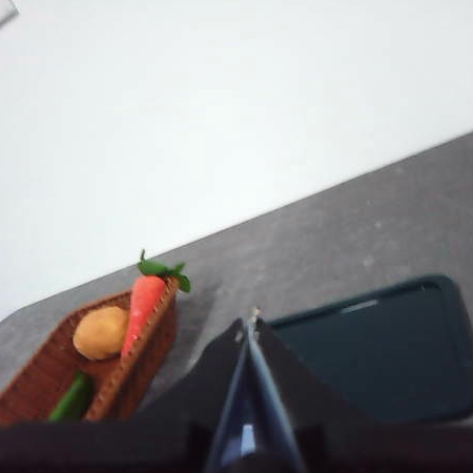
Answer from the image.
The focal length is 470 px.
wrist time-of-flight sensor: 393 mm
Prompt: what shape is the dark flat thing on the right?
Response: a rectangle with rounded corners

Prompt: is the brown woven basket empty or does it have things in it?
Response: it has a few things in it.

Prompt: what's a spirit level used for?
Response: it's used to check whether a surface is perfectly horizontal or vertical.

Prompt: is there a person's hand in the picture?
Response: no, there isn't

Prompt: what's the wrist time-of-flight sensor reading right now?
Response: it's reading 393 mm.

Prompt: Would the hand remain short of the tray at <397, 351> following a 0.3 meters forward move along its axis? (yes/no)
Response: No.

